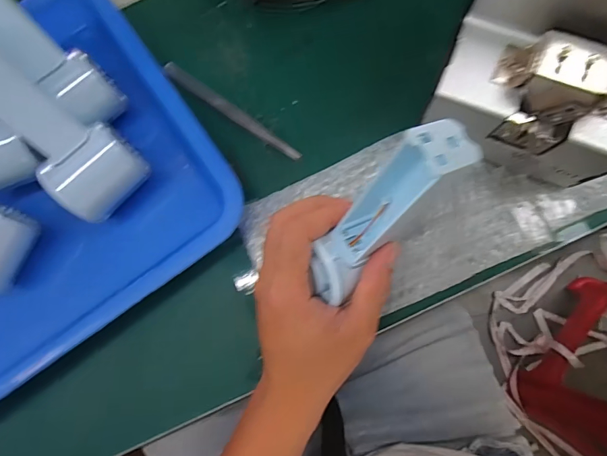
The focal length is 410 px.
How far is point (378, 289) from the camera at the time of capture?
25.0 centimetres

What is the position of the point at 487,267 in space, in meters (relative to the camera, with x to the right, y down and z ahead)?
(0.140, 0.030, 0.310)

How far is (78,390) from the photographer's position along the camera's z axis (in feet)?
1.136

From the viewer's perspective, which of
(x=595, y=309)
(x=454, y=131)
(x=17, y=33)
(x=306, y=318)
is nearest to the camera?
(x=454, y=131)

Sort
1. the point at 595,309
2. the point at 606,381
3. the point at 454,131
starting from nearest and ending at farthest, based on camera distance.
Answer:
1. the point at 454,131
2. the point at 595,309
3. the point at 606,381

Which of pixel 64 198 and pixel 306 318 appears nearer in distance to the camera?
pixel 306 318

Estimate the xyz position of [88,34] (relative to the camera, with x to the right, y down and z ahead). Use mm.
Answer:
(-176, -158, 332)

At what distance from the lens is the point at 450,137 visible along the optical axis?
0.615 feet

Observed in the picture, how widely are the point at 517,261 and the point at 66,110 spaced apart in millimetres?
350

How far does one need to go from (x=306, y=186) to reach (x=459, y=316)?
0.296 meters

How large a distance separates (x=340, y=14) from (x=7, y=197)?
315 mm

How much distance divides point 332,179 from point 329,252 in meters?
0.093

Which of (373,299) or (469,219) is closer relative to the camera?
(373,299)

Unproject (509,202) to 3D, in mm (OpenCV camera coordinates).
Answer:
(159, -19, 313)

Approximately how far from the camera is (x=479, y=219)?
1.029 feet

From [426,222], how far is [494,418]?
0.280 meters

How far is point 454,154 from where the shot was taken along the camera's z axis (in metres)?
0.183

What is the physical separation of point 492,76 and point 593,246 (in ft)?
3.158

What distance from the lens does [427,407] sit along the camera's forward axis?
43.8cm

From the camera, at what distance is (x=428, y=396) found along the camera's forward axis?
17.38 inches

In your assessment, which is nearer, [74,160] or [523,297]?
[74,160]

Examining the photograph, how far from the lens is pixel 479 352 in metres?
0.483

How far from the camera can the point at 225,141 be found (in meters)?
0.334
